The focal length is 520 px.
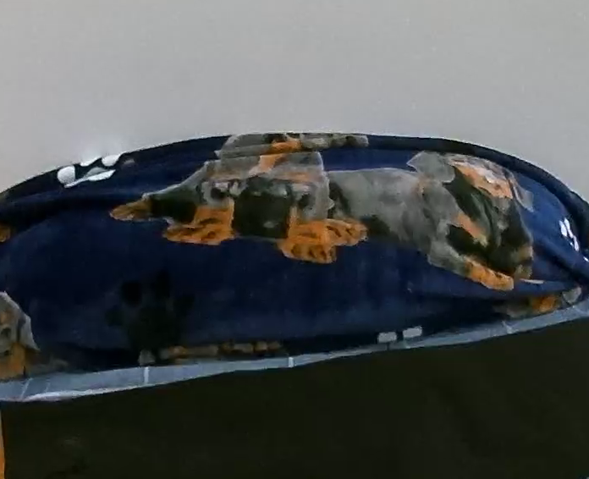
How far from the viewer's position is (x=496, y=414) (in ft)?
1.24

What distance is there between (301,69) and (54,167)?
30.4 centimetres

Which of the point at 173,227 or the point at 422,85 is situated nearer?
the point at 173,227

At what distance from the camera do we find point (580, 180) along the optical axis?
0.69 m

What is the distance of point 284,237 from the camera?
0.47 m

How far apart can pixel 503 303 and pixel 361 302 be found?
6.76 inches

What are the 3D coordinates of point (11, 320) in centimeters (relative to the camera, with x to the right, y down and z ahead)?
(-25.5, 6.5, 41.7)

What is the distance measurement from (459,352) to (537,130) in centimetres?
37.2

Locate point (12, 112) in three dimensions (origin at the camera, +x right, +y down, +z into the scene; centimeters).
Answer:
(-31.3, -16.4, 53.0)

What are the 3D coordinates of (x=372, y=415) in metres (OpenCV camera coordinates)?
(0.060, 0.126, 0.363)

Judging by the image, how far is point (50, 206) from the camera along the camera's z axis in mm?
510

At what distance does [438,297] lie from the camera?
0.48 metres

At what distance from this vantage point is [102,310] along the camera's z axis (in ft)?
1.40

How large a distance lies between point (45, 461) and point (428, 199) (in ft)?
1.35

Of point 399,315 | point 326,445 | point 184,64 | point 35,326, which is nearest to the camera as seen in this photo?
point 326,445

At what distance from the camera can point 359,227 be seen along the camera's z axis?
0.47m

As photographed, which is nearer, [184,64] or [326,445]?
[326,445]

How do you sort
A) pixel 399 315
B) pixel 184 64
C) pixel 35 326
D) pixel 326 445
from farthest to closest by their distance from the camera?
pixel 184 64 → pixel 399 315 → pixel 35 326 → pixel 326 445

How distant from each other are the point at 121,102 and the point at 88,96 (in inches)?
1.51

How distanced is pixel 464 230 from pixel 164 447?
1.117ft

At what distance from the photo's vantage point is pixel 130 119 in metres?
0.56

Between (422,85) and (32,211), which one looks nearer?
(32,211)

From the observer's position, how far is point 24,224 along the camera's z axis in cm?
51.3
